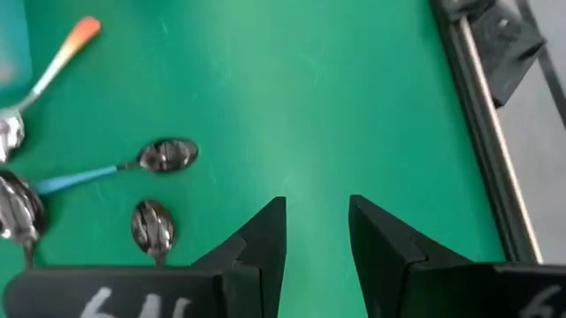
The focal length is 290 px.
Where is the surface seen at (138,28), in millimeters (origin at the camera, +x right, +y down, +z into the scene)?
(-160, -141, 305)

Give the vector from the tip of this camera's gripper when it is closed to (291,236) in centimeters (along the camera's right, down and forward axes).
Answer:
(-0.6, 5.9, 18.2)

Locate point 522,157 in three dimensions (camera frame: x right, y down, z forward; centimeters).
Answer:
(108.6, -1.0, 130.8)

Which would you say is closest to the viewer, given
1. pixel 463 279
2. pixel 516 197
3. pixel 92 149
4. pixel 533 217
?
pixel 463 279

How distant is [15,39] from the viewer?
0.865 feet

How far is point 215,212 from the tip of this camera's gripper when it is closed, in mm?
196

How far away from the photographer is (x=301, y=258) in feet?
0.947

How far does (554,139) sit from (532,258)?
4.811 feet

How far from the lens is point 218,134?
298 mm

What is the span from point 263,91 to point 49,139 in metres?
0.215

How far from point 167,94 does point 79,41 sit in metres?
0.102

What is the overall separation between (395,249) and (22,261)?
32.6cm

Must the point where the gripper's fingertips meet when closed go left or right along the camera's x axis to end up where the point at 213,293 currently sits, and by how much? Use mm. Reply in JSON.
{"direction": "left", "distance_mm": 20}

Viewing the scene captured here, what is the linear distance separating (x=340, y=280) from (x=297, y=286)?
0.144 feet

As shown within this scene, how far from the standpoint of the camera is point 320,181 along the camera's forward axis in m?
0.305

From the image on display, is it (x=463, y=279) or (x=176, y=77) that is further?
(x=176, y=77)

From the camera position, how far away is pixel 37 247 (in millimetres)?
255

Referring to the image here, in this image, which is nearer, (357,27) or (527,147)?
(357,27)

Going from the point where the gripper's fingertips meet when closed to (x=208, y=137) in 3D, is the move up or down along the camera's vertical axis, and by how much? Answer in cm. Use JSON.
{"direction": "up", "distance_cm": 4.2}

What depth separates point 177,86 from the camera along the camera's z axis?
0.300 metres

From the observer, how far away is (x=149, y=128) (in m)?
0.288

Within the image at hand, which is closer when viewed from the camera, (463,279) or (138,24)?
(463,279)

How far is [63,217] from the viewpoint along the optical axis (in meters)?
0.263

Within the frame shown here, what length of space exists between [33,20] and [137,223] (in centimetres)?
23.7

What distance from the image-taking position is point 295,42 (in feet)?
1.081

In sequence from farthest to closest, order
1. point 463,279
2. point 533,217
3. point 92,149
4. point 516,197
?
1. point 533,217
2. point 516,197
3. point 92,149
4. point 463,279

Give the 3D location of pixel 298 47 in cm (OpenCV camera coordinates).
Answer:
(1.3, -13.0, 32.9)
